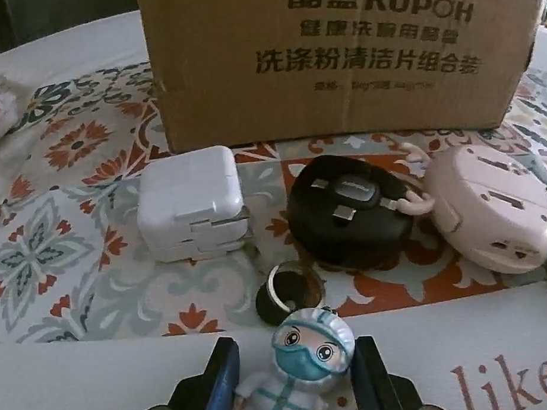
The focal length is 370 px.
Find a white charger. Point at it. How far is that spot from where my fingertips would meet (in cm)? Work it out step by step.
Where the fingertips would meet: at (293, 351), depth ≈ 13.1 cm
White charger: at (190, 215), depth ≈ 13.5 cm
Forward = object depth - fingertip depth = 13.5 - 13.1 = 0.4 cm
Right of the fingertips ≈ -3.9 cm
Down from the fingertips ≈ -5.0 cm
Total distance = sqrt(forward^2 + right^2 + down^2) = sqrt(0.4^2 + (-3.9)^2 + (-5.0)^2) = 6.4 cm
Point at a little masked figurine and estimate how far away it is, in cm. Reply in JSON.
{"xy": [280, 402], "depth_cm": 9.9}
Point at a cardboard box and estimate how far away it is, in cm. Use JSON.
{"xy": [299, 6], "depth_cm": 14.0}
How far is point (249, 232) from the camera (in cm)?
16.5
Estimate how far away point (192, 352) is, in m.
0.130
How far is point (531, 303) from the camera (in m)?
0.144
